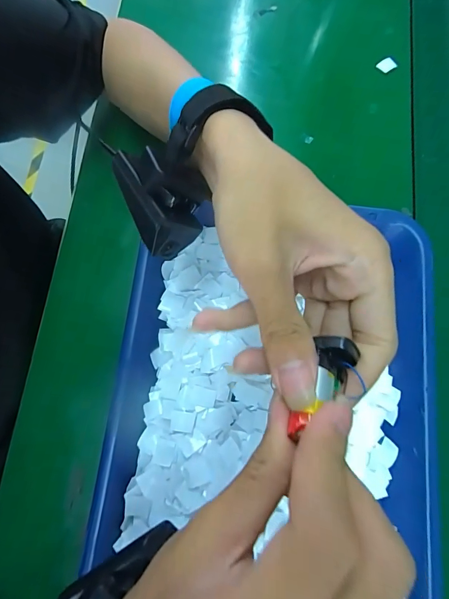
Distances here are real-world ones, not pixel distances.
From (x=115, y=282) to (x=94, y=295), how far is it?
2.5cm

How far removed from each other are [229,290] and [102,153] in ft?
0.619

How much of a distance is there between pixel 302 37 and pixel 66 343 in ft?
1.411

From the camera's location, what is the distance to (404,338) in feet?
0.975

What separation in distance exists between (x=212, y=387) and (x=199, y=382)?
1.2cm

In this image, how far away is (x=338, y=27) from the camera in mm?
390

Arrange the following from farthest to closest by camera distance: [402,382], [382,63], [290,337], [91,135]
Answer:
1. [382,63]
2. [91,135]
3. [402,382]
4. [290,337]

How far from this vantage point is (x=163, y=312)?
31.1cm

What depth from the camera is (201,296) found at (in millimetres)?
309

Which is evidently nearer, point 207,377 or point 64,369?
point 207,377

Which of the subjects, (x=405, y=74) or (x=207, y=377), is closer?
(x=207, y=377)

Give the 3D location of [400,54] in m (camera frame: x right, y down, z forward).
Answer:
(0.195, -0.273, 0.370)

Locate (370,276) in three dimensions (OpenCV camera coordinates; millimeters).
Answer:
(60, -10, 143)

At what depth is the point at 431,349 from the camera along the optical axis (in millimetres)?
283

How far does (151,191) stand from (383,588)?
7.40 inches

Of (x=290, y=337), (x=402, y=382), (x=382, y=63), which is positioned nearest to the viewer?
(x=290, y=337)

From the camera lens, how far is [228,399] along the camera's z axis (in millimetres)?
301

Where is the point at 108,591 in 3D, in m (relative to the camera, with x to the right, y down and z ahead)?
(-0.054, 0.135, 0.173)

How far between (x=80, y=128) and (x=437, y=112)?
0.365 meters

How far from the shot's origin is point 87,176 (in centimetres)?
34.9

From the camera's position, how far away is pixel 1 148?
11.48 inches

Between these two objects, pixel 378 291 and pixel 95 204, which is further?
pixel 95 204

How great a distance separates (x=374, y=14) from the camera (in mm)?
384
